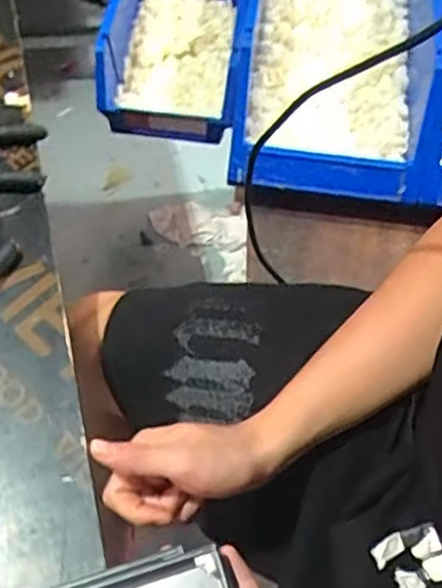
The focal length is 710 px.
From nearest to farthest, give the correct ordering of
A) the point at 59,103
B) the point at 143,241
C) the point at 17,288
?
1. the point at 17,288
2. the point at 143,241
3. the point at 59,103

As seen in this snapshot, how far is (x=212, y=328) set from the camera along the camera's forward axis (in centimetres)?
58.8

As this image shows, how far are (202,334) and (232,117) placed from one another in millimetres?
263

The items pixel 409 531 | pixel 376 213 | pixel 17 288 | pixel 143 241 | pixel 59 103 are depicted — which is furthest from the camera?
pixel 59 103

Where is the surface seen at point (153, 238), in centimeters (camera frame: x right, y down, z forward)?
(-13.5, -11.1, 141.3)

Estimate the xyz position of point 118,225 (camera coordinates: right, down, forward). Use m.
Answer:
(-0.207, -0.137, 1.419)

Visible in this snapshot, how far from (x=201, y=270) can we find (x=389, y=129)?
0.70m

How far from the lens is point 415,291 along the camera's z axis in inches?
20.06

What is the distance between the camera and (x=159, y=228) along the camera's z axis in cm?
141.2

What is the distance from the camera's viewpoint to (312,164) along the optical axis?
0.73 m

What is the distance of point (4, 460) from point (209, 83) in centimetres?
49.3

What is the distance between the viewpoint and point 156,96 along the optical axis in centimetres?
79.4

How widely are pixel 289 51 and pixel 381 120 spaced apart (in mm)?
144

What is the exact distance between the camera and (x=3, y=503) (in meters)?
0.49

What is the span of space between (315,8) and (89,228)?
698 mm

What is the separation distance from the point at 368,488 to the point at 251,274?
30.1 centimetres

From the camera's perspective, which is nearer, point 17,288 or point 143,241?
point 17,288

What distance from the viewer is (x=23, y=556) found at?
0.47 meters

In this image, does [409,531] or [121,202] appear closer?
[409,531]

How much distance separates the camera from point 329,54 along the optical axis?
0.81m

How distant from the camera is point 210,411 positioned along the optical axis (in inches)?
22.74

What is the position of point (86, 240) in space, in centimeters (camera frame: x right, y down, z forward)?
(-26.5, -10.6, 139.2)

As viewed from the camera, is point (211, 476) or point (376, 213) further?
point (376, 213)
